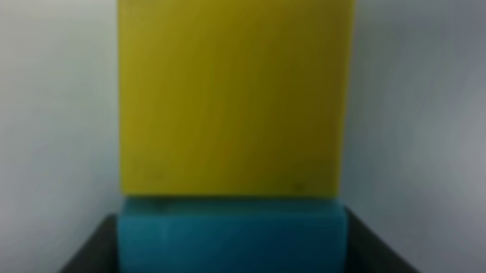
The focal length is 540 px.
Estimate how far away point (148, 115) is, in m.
0.098
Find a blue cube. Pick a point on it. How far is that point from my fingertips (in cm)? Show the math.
Where the fingertips would meet: pixel (215, 236), depth ≈ 12.0 cm
Blue cube: pixel (229, 255), depth ≈ 10.4 cm
Forward = object depth − fingertip depth = 10.4 − 12.0 = -1.6 cm
Right of the fingertips ≈ 0.2 cm
Down from the fingertips ≈ 0.0 cm
Straight-line distance = √(forward² + right² + down²) = √((-1.6)² + 0.2² + 0.0²) = 1.6 cm
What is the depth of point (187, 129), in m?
0.099
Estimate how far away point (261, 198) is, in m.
0.108
